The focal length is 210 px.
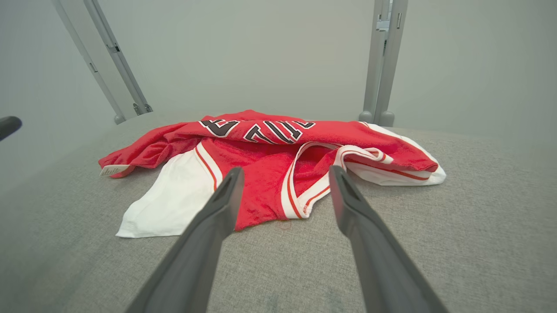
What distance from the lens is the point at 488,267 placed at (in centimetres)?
15.9

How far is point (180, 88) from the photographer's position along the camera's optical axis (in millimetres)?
845

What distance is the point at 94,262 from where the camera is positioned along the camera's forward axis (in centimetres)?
21.1

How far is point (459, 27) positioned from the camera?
460 mm

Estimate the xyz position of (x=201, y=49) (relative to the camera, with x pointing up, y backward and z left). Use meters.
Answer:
(0.358, -0.712, 0.255)

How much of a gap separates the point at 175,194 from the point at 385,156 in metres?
0.243

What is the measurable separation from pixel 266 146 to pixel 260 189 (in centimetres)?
6.7

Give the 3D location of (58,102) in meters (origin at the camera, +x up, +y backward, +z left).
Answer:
(0.176, -0.672, 0.719)

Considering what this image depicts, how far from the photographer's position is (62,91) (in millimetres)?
678

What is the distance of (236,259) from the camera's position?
19.1 cm

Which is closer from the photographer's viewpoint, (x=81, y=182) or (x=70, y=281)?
(x=70, y=281)

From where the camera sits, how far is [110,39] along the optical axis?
2.635 ft

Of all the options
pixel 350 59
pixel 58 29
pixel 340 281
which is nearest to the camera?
pixel 340 281

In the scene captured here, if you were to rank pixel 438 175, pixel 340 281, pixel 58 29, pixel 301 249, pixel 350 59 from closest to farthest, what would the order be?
pixel 340 281, pixel 301 249, pixel 438 175, pixel 350 59, pixel 58 29

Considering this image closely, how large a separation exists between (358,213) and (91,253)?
0.918 feet

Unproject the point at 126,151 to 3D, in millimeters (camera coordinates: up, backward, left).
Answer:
(6, -312, 223)

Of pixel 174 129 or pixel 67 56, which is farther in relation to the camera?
pixel 67 56

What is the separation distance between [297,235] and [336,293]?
0.185ft

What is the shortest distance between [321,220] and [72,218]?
1.021ft

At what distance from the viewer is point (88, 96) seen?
758 mm

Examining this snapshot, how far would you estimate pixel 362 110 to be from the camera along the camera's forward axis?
65.0 centimetres

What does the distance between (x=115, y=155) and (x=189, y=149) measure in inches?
4.59

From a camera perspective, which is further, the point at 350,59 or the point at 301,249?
the point at 350,59
